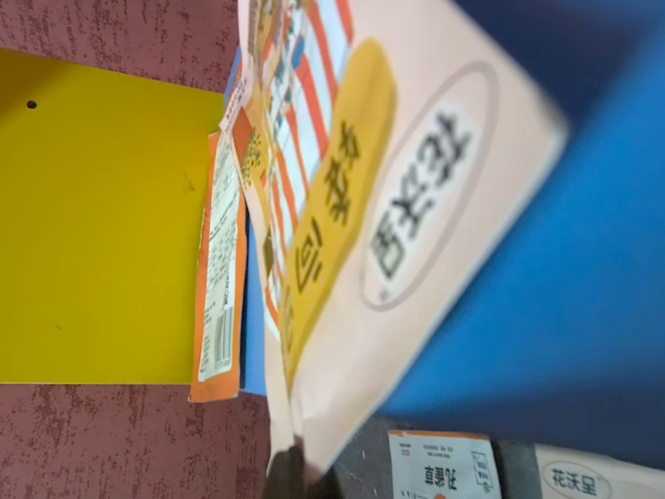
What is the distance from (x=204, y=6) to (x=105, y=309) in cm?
29.5

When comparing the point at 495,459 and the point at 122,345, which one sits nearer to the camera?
the point at 495,459

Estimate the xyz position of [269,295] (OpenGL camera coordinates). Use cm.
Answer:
(-2.2, -1.4, -14.3)

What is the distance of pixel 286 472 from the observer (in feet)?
0.282

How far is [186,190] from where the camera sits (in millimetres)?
301

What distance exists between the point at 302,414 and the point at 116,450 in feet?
1.909

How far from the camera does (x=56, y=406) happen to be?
1.798ft

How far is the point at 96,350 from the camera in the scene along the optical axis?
258 millimetres

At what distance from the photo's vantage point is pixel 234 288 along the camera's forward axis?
194 mm

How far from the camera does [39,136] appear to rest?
269 millimetres

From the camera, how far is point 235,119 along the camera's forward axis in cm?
22.2

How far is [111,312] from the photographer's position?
0.871 feet

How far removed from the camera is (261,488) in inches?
24.47

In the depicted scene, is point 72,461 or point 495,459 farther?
point 72,461

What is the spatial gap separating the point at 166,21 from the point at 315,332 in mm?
432

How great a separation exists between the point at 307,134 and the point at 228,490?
0.618 meters

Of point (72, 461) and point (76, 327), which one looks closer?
point (76, 327)

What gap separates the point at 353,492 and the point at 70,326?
0.268m

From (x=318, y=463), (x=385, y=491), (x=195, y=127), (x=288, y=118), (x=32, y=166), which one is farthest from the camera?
(x=385, y=491)

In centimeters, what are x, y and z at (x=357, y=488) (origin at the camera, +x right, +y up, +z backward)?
(2.0, -18.9, -38.2)

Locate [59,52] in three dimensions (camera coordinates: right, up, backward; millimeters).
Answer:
(-301, 202, -447)

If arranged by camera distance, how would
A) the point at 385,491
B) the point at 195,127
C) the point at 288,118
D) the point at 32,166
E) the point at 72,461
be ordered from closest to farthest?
1. the point at 288,118
2. the point at 32,166
3. the point at 195,127
4. the point at 385,491
5. the point at 72,461

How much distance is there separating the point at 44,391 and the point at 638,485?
0.623 m
